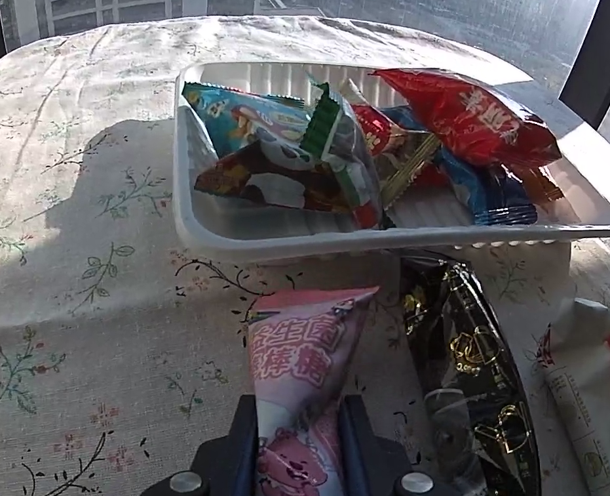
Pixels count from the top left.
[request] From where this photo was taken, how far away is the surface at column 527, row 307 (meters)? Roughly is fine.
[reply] Roughly 0.19 meters.
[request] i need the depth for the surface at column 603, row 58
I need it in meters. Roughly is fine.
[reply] Estimated at 0.60 meters.
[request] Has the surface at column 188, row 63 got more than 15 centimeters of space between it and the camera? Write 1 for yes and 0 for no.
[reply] 1
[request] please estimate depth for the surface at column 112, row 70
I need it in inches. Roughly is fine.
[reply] Maybe 13 inches.
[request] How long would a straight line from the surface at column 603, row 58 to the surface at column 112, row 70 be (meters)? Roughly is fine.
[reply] About 0.87 meters apart.
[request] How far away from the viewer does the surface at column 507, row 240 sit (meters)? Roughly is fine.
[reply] 0.18 meters from the camera.
